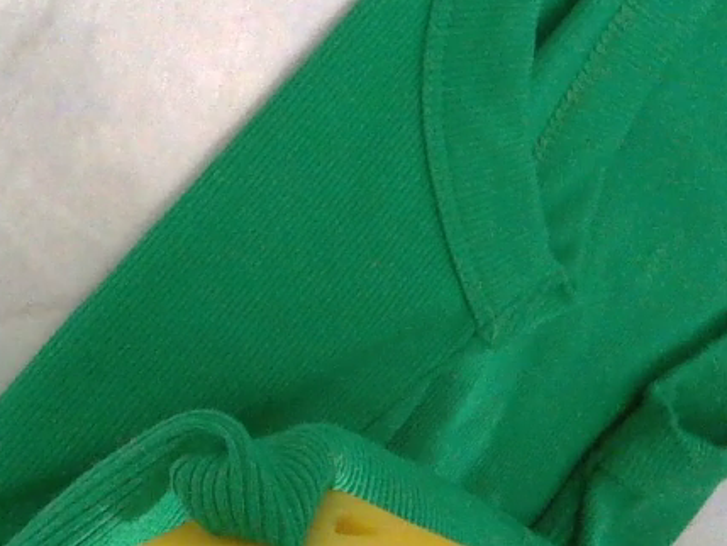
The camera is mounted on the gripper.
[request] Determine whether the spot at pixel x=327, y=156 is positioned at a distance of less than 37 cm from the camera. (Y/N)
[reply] Y
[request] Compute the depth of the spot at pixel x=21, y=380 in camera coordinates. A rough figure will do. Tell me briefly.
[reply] About 14 cm.
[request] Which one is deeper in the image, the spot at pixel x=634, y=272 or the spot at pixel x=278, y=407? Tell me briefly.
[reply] It's the spot at pixel x=634, y=272.
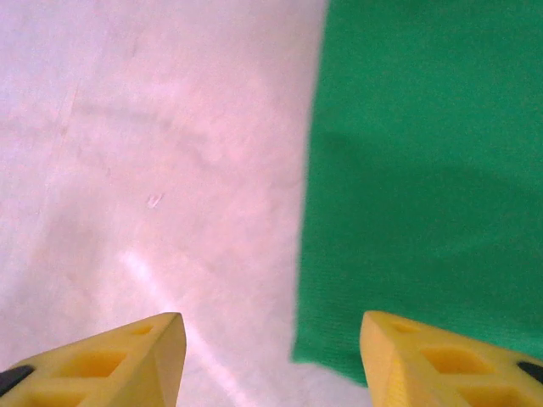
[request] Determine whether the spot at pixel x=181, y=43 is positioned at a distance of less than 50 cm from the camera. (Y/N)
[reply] Y
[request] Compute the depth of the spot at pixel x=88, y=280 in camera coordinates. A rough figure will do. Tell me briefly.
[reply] About 20 cm.
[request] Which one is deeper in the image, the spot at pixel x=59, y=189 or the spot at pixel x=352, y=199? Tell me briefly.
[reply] It's the spot at pixel x=59, y=189.
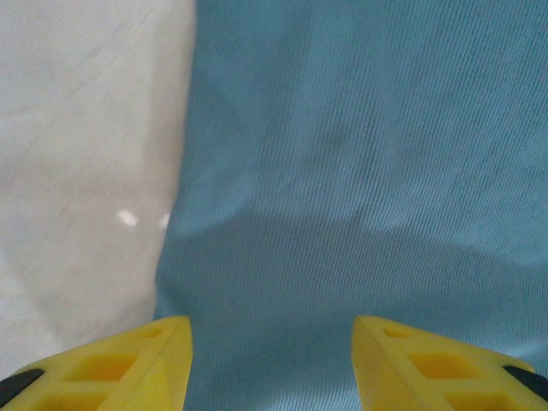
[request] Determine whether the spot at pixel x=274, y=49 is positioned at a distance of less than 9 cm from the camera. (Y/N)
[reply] N
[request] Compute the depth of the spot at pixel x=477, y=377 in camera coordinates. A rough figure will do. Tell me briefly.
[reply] About 6 cm.
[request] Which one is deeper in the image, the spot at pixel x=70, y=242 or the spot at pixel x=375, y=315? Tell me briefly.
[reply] It's the spot at pixel x=375, y=315.
